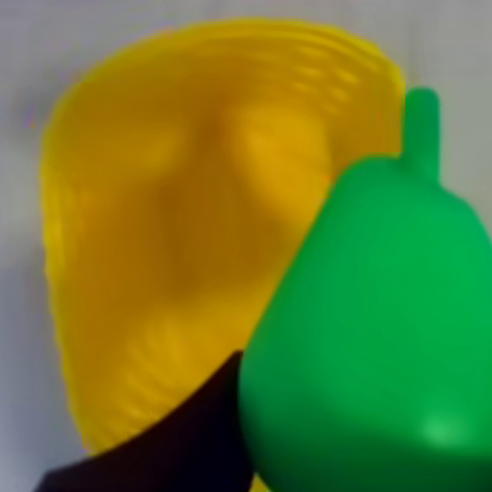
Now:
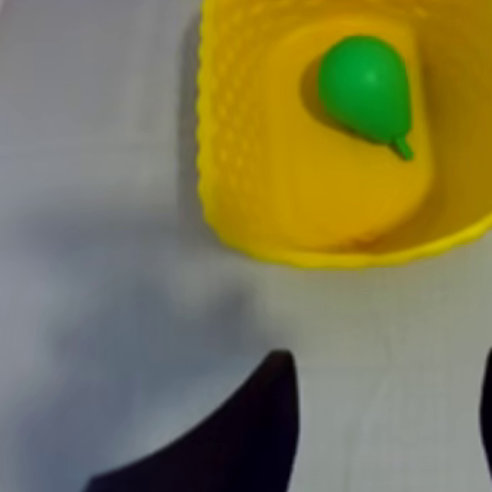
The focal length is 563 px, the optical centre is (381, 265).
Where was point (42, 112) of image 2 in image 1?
out of view
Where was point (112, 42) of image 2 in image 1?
out of view
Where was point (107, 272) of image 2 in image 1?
[13, 405]
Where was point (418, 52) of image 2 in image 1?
[332, 159]
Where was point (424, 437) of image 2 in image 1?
out of view
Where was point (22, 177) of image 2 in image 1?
out of view
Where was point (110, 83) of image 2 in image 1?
out of view
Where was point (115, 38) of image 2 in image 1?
out of view
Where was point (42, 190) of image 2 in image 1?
out of view
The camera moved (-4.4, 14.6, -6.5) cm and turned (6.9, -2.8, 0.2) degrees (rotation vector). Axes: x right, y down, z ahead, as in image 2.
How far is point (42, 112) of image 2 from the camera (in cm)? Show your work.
In image 1: out of view, so can't triangulate
Depth ≈ 42.7 cm
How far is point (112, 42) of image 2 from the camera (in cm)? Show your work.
In image 1: out of view, so can't triangulate
Depth ≈ 43.7 cm
